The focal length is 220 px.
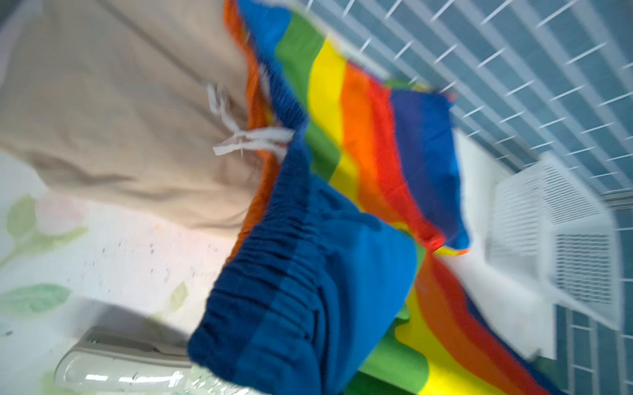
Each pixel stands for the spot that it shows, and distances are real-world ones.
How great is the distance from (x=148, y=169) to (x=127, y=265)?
4.11 inches

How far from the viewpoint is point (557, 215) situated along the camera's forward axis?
607 mm

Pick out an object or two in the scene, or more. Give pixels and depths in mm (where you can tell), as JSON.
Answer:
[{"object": "white drawstring", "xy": [247, 140]}, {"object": "gathered blue waistband", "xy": [290, 300]}, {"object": "beige shorts", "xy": [120, 120], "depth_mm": 260}]

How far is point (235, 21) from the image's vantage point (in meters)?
0.27

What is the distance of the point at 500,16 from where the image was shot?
350 mm

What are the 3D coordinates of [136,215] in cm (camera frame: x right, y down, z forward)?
(-19.9, 0.2, 25.6)

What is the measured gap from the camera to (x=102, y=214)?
244 mm

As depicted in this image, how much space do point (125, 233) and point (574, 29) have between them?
0.68 meters

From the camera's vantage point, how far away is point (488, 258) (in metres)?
0.52

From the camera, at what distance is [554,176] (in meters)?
0.53

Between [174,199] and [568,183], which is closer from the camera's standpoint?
[174,199]

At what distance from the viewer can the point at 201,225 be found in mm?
281

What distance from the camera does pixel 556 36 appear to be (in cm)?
35.4

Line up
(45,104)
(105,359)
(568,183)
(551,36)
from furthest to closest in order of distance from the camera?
(568,183), (551,36), (45,104), (105,359)

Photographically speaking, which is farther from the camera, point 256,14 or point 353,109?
point 353,109

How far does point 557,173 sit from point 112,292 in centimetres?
85.9

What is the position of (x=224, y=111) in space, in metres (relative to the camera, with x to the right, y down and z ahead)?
(-0.105, -0.118, 0.274)

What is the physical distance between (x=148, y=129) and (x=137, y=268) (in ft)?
0.51
